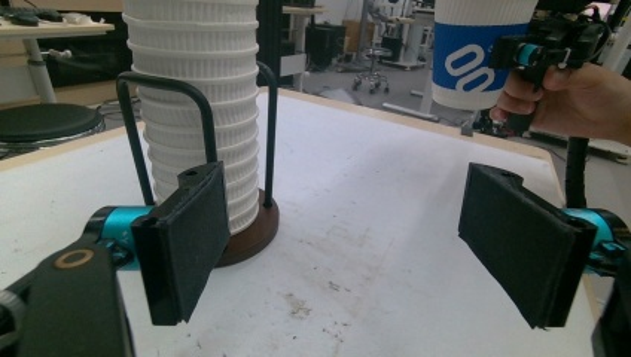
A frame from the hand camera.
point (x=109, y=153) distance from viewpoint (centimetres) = 36.6
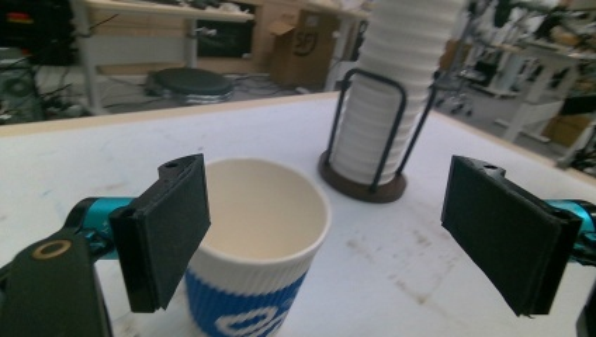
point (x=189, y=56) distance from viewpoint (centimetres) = 185.5
